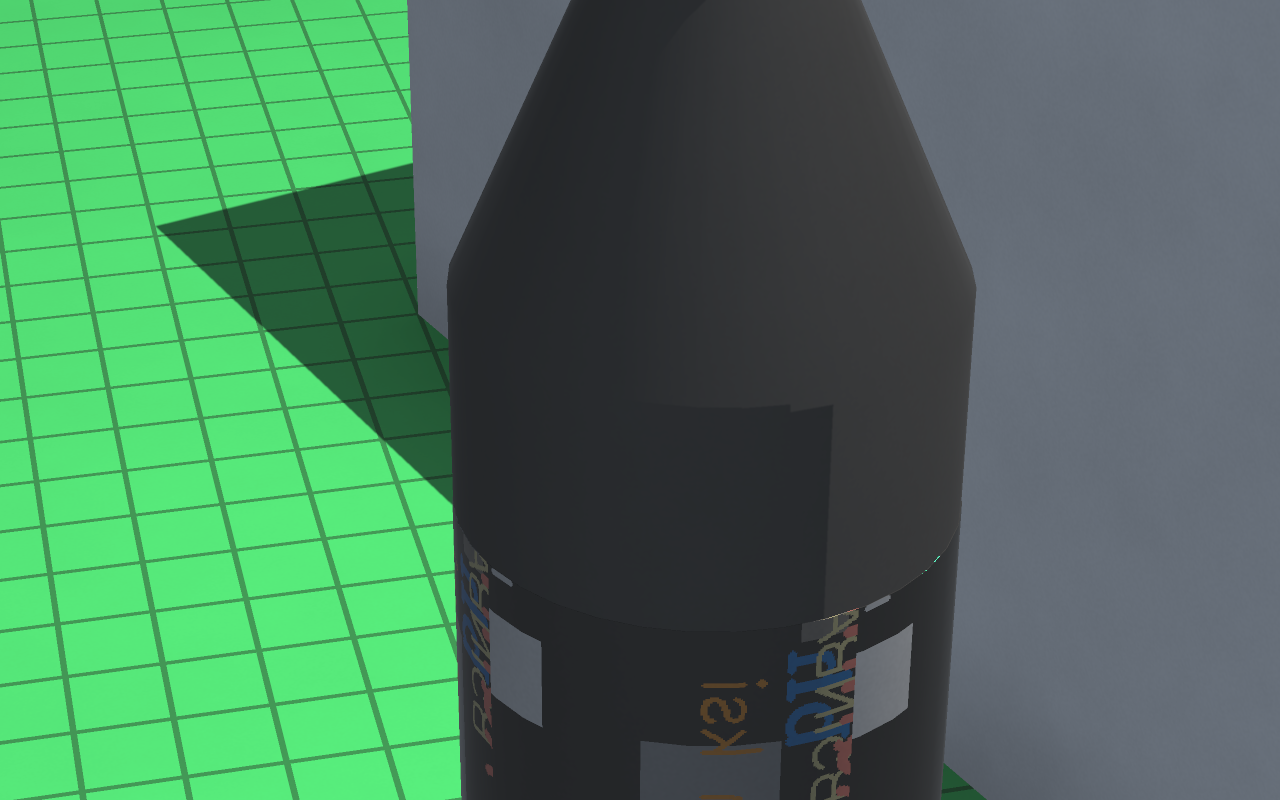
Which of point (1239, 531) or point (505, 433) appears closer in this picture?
point (505, 433)

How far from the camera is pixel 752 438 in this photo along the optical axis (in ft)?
1.287

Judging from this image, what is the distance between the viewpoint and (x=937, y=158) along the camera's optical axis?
0.575 metres

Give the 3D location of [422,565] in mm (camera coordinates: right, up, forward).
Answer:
(-52, -39, 698)

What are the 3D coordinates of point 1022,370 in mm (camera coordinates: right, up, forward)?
(74, 6, 568)

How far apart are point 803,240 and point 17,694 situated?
0.319 metres

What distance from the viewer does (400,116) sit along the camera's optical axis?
3.030 feet

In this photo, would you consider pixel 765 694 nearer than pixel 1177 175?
Yes

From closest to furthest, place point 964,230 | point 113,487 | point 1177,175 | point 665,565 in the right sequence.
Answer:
point 665,565, point 1177,175, point 964,230, point 113,487

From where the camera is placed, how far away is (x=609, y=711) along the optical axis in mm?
417

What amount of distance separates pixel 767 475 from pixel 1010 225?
0.178 meters

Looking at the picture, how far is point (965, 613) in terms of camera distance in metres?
0.608

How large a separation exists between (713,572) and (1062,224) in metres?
0.168

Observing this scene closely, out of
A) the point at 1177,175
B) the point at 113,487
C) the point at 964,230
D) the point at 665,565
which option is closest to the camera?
the point at 665,565

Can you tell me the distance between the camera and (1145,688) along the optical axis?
56.1cm

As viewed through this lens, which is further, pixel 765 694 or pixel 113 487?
pixel 113 487

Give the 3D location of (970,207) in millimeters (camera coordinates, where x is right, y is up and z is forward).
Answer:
(64, 37, 569)

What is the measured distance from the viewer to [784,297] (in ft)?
1.276

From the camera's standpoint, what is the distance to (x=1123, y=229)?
530mm

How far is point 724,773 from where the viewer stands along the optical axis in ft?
1.375

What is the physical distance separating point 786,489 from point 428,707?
26.5 cm

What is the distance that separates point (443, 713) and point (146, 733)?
0.212ft

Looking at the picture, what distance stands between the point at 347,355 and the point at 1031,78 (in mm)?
292
